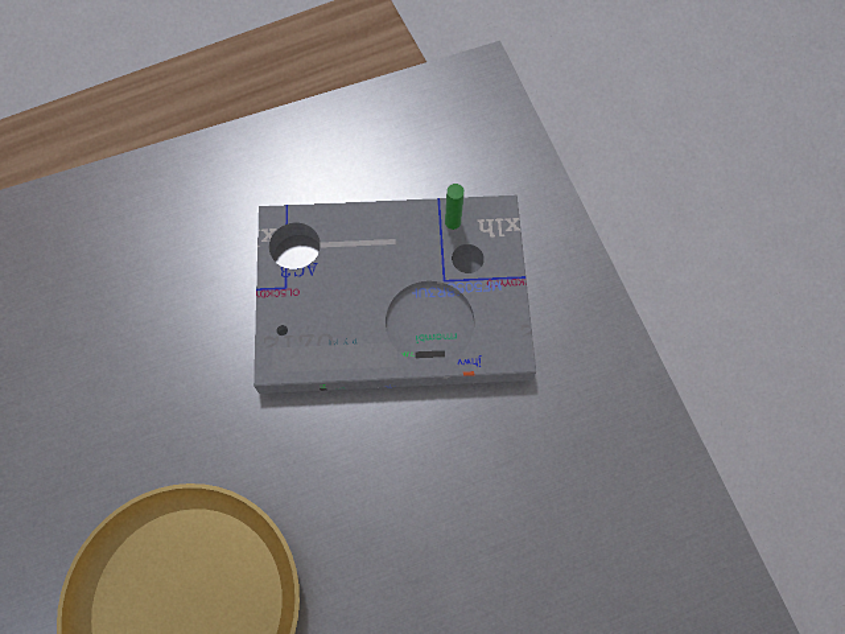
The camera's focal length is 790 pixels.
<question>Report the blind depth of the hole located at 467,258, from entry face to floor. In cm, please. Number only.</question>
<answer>1</answer>
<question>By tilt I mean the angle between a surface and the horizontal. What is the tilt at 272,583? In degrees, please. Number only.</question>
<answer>1</answer>
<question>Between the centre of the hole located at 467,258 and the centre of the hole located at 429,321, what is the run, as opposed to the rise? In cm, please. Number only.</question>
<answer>4</answer>
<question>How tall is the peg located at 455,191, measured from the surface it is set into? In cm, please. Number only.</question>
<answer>3</answer>
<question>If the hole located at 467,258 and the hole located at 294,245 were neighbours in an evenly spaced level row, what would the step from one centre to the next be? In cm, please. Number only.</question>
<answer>8</answer>
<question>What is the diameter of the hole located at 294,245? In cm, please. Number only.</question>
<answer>2</answer>
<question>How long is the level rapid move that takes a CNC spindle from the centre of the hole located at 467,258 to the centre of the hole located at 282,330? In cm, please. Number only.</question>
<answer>9</answer>
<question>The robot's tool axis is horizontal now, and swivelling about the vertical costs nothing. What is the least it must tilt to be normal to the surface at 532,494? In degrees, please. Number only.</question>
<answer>90</answer>
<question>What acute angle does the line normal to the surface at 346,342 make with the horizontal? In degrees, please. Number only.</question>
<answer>90</answer>
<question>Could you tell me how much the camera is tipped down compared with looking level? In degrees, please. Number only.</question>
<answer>69</answer>
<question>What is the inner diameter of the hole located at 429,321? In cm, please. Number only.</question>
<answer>4</answer>
